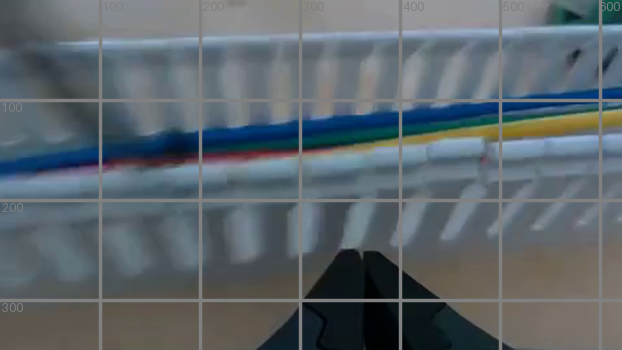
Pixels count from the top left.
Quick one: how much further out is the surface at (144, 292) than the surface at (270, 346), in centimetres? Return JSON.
{"value_cm": 6.6}
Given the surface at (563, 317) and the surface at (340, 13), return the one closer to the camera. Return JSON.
{"value": "surface at (563, 317)"}
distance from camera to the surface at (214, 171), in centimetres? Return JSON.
{"value_cm": 9.6}
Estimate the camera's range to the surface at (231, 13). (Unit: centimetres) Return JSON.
{"value_cm": 22.2}
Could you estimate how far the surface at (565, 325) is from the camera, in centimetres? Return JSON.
{"value_cm": 12.7}
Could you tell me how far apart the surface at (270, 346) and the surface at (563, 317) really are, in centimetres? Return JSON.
{"value_cm": 10.9}
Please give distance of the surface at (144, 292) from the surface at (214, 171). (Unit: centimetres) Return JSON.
{"value_cm": 5.5}
